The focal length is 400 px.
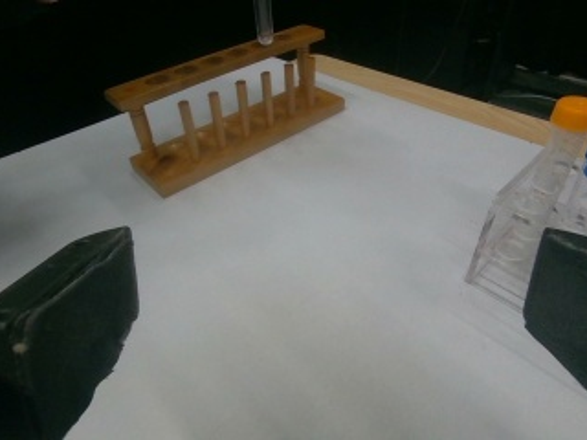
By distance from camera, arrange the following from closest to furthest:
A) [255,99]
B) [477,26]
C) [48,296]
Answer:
[48,296], [255,99], [477,26]

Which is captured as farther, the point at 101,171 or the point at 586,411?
the point at 101,171

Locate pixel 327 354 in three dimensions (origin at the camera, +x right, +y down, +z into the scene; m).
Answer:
(0.020, 0.081, 0.239)

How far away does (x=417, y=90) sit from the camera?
1.812 feet

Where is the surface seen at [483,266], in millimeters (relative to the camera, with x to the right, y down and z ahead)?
(129, 32, 271)

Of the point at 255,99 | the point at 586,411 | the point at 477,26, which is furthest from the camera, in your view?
the point at 477,26

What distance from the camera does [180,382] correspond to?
0.230 metres

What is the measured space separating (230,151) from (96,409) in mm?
248

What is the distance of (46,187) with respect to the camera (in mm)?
387

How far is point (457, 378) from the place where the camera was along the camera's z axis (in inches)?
8.84

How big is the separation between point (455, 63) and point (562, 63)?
31.30 inches

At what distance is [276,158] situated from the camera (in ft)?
1.328

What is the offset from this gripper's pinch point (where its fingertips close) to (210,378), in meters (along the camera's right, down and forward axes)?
(-0.056, 0.086, 0.119)

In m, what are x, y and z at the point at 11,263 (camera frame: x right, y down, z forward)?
(-0.223, 0.034, 0.311)

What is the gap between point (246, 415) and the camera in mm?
214

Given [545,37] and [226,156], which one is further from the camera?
[545,37]

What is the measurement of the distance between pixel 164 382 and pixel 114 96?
239 mm

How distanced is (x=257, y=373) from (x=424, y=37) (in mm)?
1521

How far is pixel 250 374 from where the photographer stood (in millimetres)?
232

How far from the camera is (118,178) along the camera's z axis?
39.4 cm

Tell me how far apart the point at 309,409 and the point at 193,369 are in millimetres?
72

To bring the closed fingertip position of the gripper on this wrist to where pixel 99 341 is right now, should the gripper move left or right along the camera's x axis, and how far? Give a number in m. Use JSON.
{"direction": "left", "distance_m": 0.044}

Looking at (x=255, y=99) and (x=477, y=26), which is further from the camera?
(x=477, y=26)

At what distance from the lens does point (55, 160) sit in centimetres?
42.6

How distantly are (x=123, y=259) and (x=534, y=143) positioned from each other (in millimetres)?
471

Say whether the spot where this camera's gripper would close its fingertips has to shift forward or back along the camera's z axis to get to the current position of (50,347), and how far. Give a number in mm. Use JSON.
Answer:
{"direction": "back", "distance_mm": 52}

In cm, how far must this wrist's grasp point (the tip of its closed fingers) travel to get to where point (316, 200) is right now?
24.0
